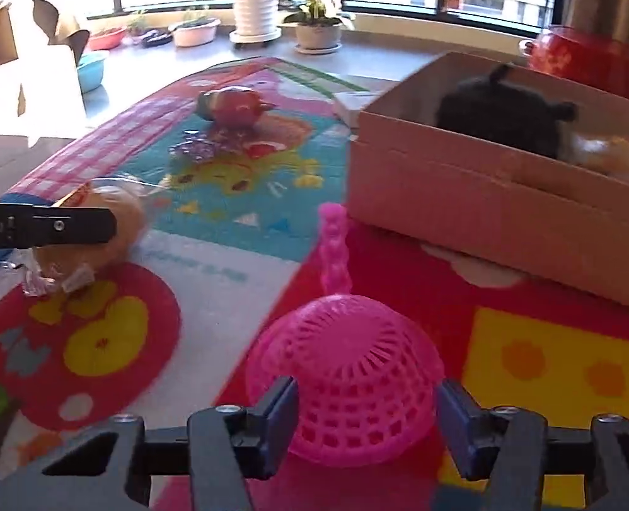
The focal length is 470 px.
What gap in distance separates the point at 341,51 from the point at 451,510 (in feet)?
8.87

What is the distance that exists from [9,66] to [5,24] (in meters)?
0.17

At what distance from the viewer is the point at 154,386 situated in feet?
0.65

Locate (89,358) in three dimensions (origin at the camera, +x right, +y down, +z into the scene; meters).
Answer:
(-0.113, 0.049, 0.209)

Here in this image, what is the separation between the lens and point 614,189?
19.0cm

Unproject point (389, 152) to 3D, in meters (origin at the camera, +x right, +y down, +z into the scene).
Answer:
(0.039, -0.055, 0.245)

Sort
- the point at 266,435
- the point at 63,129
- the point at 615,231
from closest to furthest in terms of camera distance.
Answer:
the point at 266,435 → the point at 615,231 → the point at 63,129

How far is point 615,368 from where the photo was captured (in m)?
0.19

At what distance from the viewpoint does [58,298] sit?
241 mm

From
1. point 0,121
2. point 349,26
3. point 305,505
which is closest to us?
point 305,505

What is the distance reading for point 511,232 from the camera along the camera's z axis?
232 mm

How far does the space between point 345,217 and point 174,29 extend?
3136 millimetres

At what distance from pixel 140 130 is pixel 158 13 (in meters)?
3.37

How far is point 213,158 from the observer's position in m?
0.36

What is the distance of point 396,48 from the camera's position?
8.374 feet

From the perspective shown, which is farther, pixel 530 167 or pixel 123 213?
pixel 123 213

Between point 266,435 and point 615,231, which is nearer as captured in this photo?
point 266,435

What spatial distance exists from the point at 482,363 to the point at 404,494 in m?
0.08

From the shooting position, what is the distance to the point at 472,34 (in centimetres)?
241.7

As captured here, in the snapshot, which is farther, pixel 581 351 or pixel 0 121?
pixel 0 121

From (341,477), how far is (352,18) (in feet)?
9.17

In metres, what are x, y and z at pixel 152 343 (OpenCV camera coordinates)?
(-0.080, 0.042, 0.218)

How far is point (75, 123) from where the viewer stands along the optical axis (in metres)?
1.65
